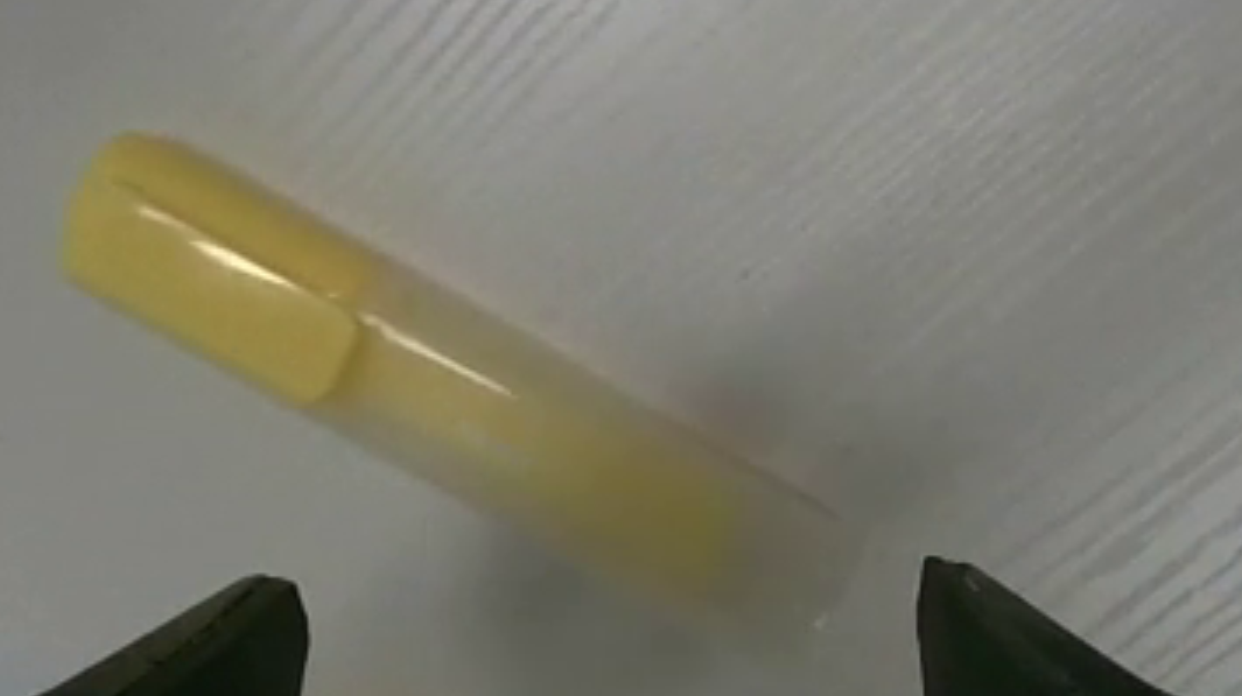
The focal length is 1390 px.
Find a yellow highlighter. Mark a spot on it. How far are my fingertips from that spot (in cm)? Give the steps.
Where the fingertips would meet: at (609, 598), depth ≈ 14.9 cm
Yellow highlighter: at (180, 243), depth ≈ 18.8 cm
Forward = object depth − fingertip depth = 18.8 − 14.9 = 3.9 cm
Right of the fingertips ≈ -6.0 cm
Down from the fingertips ≈ -4.3 cm
Distance = √(forward² + right² + down²) = √(3.9² + (-6.0)² + (-4.3)²) = 8.3 cm
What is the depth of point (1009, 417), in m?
0.193
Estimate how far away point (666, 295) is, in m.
0.193
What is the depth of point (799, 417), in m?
0.195
